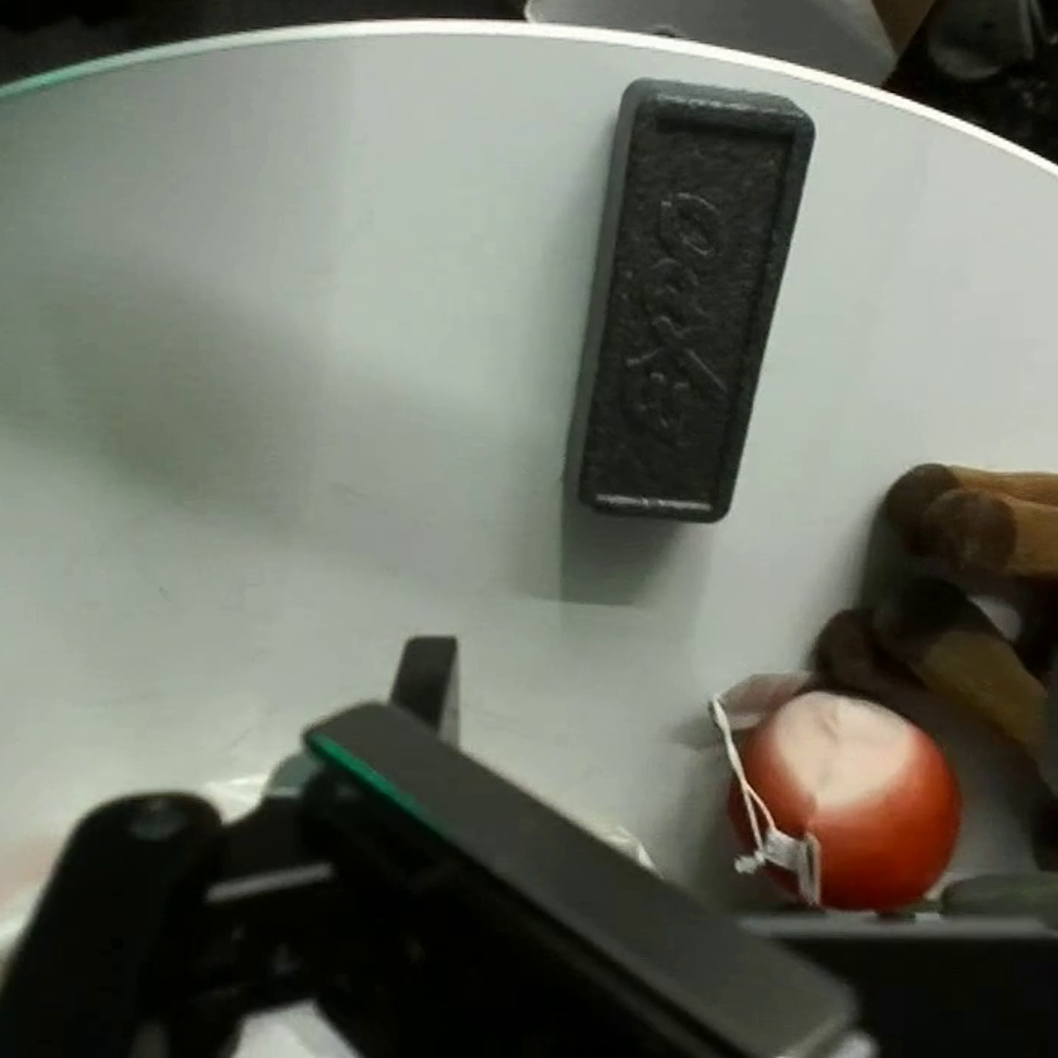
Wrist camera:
Camera's view: is leftward or rightward the way to push the eraser located at (695, 302) so it ends up touching the radish located at (866, 826)?
Answer:
rightward
Which way in the image should the eraser located at (695, 302) be dragged so it ends up nearer the radish located at (866, 826), left or right?
Answer:
right
